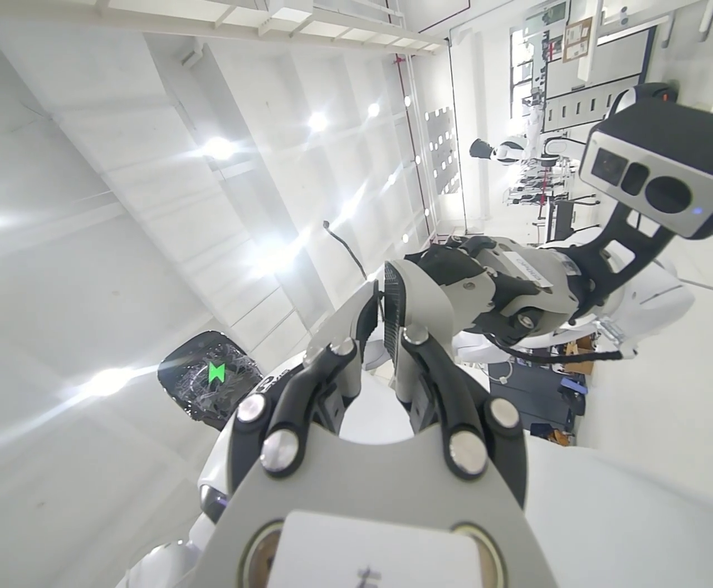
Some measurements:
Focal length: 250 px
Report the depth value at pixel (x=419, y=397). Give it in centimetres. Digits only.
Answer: 8.4
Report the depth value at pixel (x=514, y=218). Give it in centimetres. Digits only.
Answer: 624.4
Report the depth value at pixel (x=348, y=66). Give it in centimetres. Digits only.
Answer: 576.8
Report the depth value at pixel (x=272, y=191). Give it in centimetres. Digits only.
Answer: 501.0
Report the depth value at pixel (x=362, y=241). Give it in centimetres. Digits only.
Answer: 661.1
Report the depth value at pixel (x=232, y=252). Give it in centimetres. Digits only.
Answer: 476.5
